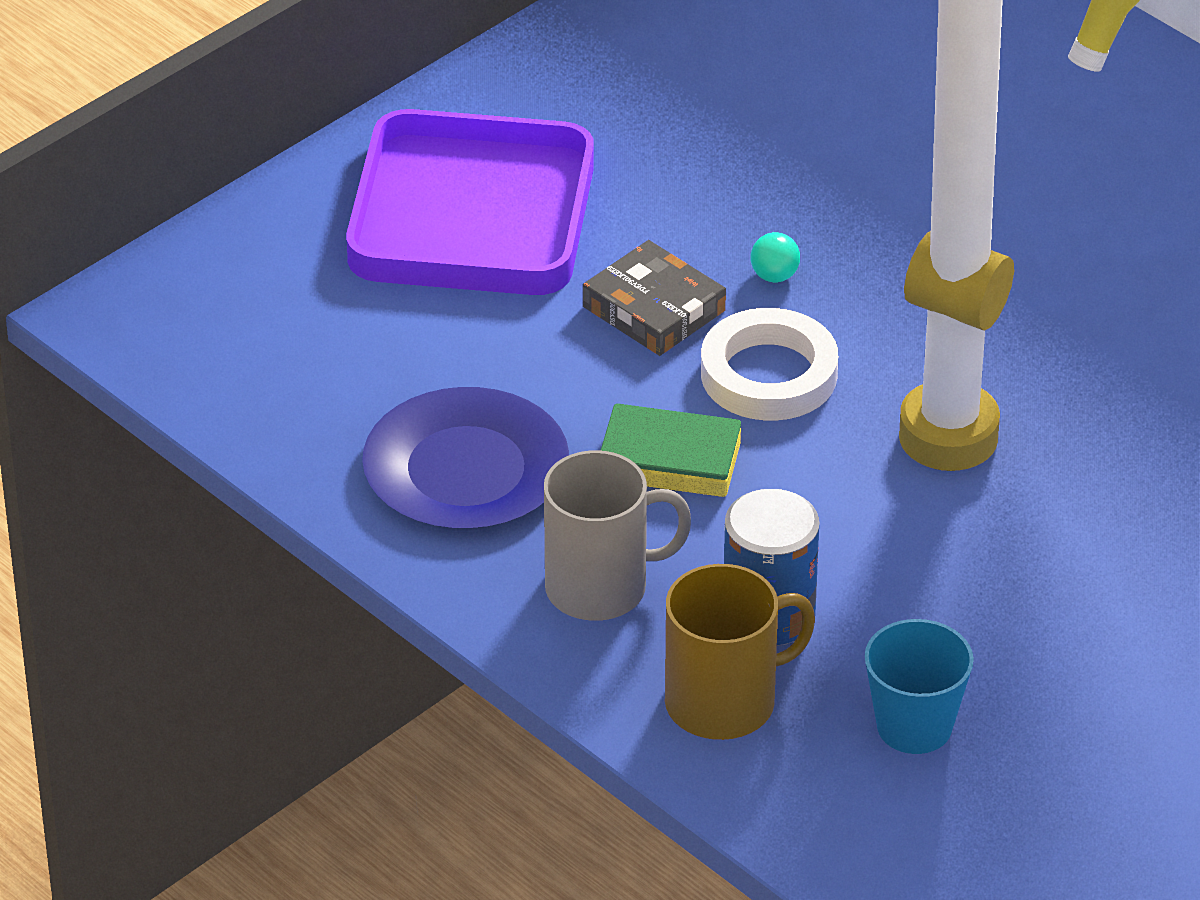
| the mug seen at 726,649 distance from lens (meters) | 3.6 |
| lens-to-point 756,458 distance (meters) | 3.9 |
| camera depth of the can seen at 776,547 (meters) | 3.7 |
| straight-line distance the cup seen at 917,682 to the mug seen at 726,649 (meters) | 0.2 |
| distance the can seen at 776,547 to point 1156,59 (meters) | 0.8 |
